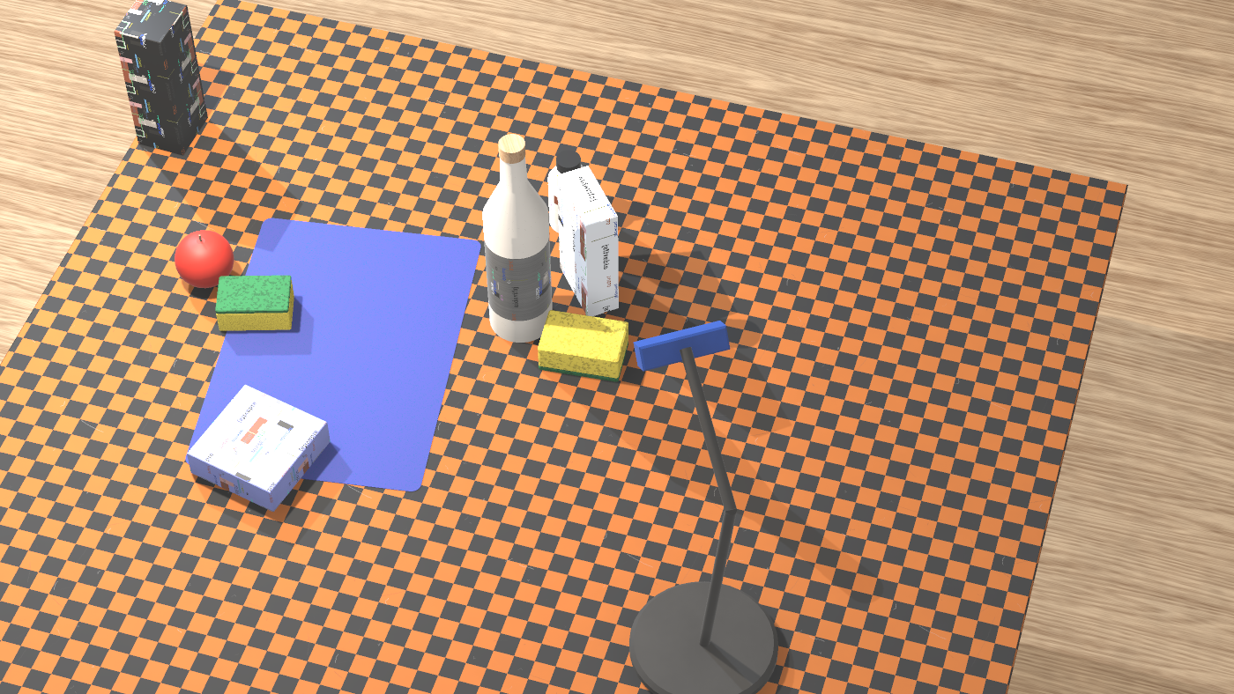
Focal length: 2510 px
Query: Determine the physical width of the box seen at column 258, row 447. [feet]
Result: 0.4 feet.
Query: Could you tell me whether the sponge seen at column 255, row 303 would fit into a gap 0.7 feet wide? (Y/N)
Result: Y.
